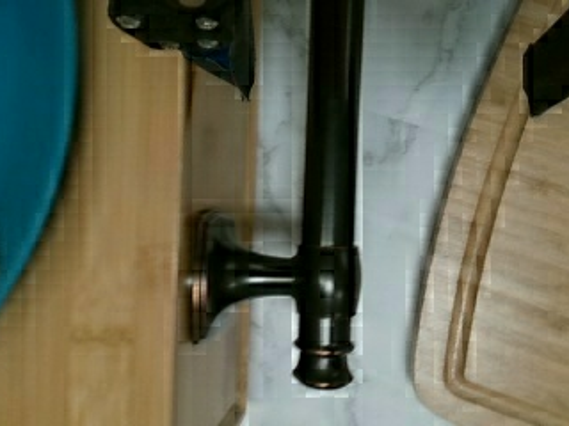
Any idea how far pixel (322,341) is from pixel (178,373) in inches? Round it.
~2in
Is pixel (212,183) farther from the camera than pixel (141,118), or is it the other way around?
pixel (212,183)
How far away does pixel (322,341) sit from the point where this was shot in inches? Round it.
~9in
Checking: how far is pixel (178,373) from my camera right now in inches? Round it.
~8in
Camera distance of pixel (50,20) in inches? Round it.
~7in
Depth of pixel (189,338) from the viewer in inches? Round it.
~8in
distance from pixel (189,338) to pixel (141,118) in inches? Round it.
~3in
